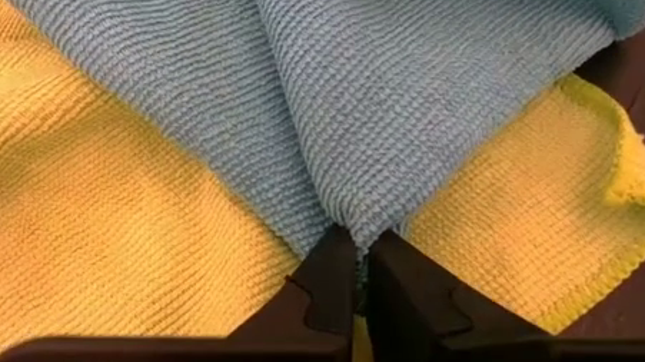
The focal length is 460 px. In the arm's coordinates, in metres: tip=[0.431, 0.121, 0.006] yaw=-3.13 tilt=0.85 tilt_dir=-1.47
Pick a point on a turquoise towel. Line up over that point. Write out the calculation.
Turquoise towel: at (331, 193)
Where the gripper would land: (355, 239)
Offset right in the image ≈ -0.004 m
Offset up in the image ≈ 0.006 m
Image right, in the arm's axes = (cos(yaw), sin(yaw)) = (cos(-3.13), sin(-3.13)) = (-1.000, -0.012)
Image up, in the arm's axes = (-sin(yaw), cos(yaw)) = (0.012, -1.000)
Move = offset right × image right + offset up × image up = -0.004 × (-1.000, -0.012) + 0.006 × (0.012, -1.000) = (0.004, -0.006) m
Goal = tip + move = (0.431, 0.121) + (0.004, -0.006) = (0.435, 0.115) m
Distance to move = √(0.004² + (-0.006)²) = 0.007 m
Lined up already (within 0.02 m)? 0.007 < 0.02, so yes
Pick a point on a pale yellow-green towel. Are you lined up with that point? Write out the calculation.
Pale yellow-green towel: at (39, 188)
Where the gripper would land: (355, 239)
Offset right in the image ≈ -0.082 m
Offset up in the image ≈ 0.016 m
Image right, in the arm's axes = (cos(yaw), sin(yaw)) = (cos(-3.13), sin(-3.13)) = (-1.000, -0.012)
Image up, in the arm's axes = (-sin(yaw), cos(yaw)) = (0.012, -1.000)
Move = offset right × image right + offset up × image up = -0.082 × (-1.000, -0.012) + 0.016 × (0.012, -1.000) = (0.082, -0.015) m
Goal = tip + move = (0.431, 0.121) + (0.082, -0.015) = (0.513, 0.106) m
Distance to move = √(0.082² + (-0.015)²) = 0.083 m
Lined up (within 0.02 m)? 0.083 ≥ 0.02, so no
